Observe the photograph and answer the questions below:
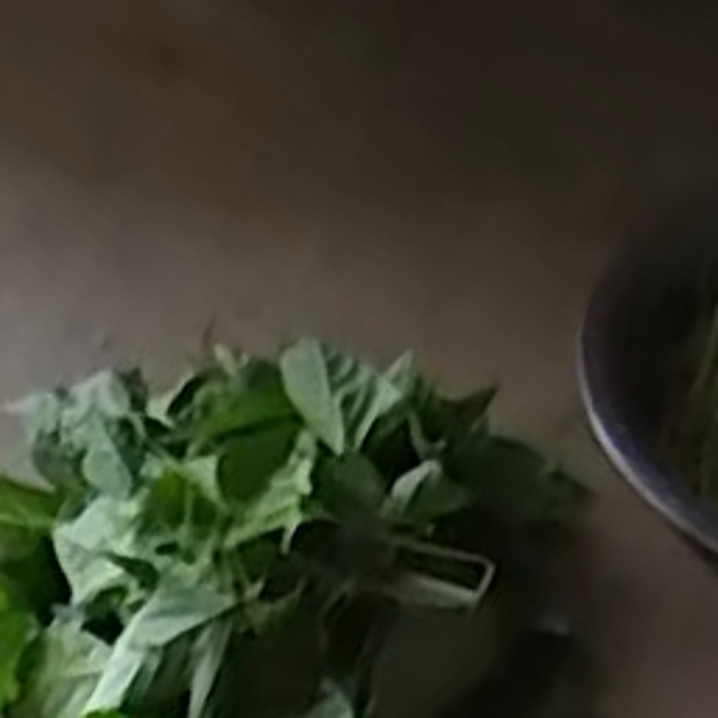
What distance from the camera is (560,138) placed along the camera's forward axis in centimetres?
126.0

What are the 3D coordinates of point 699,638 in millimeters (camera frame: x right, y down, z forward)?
(179, 147, 935)

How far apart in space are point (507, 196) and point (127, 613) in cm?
54.5

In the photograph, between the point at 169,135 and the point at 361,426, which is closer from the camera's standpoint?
the point at 361,426

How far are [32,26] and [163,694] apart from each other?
0.794 meters

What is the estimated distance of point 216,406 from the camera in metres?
0.987

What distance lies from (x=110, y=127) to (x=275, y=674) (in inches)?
27.13

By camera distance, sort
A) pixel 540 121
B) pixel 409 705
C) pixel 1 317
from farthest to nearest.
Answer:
pixel 540 121
pixel 1 317
pixel 409 705

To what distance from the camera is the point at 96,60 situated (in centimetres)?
142.8

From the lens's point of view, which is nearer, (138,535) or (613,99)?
(138,535)

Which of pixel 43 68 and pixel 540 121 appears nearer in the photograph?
pixel 540 121

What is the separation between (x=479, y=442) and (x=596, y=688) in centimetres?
15.1

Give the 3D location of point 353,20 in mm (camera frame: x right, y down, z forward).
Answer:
(-4, -254, 1349)

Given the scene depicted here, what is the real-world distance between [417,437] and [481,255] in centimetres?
43.1

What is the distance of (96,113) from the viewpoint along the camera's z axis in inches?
55.97

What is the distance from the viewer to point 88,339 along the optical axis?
112.5 cm

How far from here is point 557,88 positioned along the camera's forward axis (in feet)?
4.098

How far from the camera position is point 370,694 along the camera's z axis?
84.5 cm

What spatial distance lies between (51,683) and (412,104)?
575mm

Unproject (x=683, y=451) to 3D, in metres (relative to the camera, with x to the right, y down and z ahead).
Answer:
(0.184, 0.053, 1.009)

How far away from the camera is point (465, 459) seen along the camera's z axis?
3.149 ft

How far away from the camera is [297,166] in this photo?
136.4 cm

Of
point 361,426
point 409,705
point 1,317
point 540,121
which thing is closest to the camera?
point 409,705
